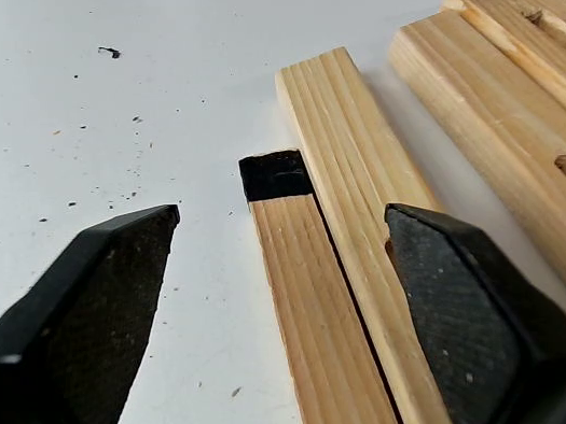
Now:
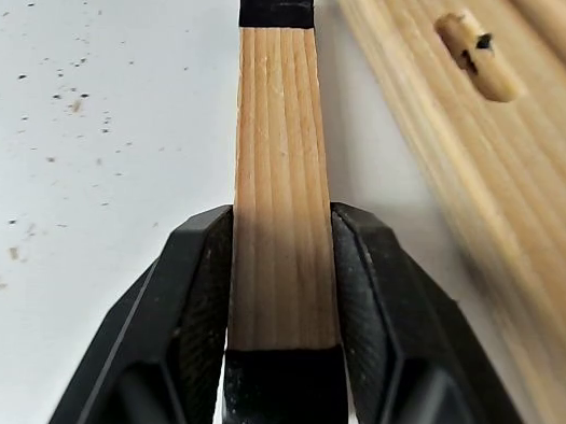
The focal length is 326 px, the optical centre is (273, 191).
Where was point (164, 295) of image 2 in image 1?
on the gripper
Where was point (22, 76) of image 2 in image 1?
[72, 204]
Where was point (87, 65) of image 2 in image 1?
[137, 199]
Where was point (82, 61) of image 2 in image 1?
[133, 195]
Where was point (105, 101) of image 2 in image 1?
hidden
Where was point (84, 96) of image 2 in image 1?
hidden
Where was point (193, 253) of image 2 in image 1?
on the gripper
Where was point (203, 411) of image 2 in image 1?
on the gripper
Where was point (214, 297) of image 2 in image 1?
on the gripper
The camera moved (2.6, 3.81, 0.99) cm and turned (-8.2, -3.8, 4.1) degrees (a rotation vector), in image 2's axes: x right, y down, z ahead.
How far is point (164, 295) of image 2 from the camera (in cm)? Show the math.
Match in image 1: it moves with the camera, so can't triangulate
Depth: about 6.1 cm
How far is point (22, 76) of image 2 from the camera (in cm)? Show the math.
Match in image 1: (72, 204)
Lens distortion: small
With the camera's turn undone = (72, 204) rotated by (8.2, 3.8, -4.1) degrees = (100, 171)
Parallax in y = 171 - 76 = 95 px
Pixels from centre = 171 - 191 = -20 px
Depth = (focal length * move down - pixels from centre * move ahead) / parallax = (326 * 3.81 - (-20) * 0.99) / 95 = (1242.06 - (-19.8)) / 95 = 1261.86 / 95 = 13.3 cm
